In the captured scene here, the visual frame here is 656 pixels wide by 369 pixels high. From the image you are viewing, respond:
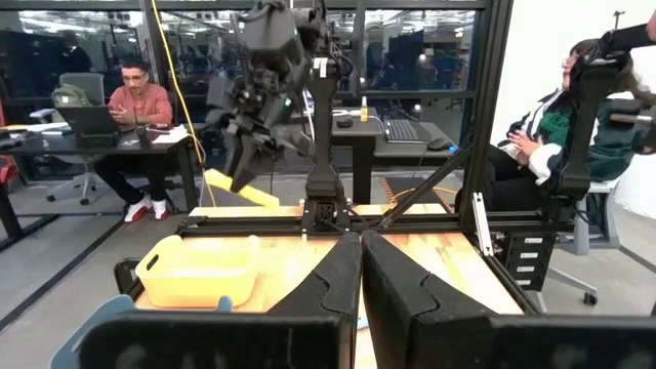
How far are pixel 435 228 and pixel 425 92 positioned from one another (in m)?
2.950

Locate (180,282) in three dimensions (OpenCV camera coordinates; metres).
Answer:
(-0.264, 0.166, 0.580)

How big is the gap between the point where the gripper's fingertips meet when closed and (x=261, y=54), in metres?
0.340

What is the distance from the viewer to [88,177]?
3100 millimetres

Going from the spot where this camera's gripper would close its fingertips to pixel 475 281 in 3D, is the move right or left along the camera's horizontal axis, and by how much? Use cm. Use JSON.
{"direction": "right", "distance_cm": 28.3}

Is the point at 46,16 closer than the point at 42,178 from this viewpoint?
Yes

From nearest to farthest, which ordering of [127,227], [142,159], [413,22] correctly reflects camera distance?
1. [142,159]
2. [127,227]
3. [413,22]

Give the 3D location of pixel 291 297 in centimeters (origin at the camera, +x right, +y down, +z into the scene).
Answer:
(-0.7, 2.1, 6.2)

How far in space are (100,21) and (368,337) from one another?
382.1 cm

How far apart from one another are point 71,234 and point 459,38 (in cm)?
388.7

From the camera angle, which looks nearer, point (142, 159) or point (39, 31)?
point (142, 159)

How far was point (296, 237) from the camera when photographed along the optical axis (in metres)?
0.826

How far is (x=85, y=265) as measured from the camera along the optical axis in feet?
6.923

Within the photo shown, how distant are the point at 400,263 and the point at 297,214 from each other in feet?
2.801

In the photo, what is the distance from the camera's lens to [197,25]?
3193mm

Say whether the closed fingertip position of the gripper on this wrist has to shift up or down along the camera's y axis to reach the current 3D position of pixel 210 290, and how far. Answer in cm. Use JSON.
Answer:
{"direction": "down", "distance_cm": 16.3}

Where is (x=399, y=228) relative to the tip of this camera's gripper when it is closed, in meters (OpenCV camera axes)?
(0.163, 0.083, 0.736)

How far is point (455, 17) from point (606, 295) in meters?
2.757

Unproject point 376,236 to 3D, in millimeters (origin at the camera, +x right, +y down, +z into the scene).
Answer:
(14, 15, 100)

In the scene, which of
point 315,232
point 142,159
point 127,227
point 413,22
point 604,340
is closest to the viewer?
point 604,340

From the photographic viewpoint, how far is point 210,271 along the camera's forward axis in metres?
0.695

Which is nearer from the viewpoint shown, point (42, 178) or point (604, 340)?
point (604, 340)

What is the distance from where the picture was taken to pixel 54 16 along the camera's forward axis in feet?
10.016

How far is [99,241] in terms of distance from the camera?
7.842 feet

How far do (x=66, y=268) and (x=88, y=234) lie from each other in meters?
0.450

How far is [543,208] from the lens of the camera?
2.888 ft

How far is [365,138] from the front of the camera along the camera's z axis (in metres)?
1.275
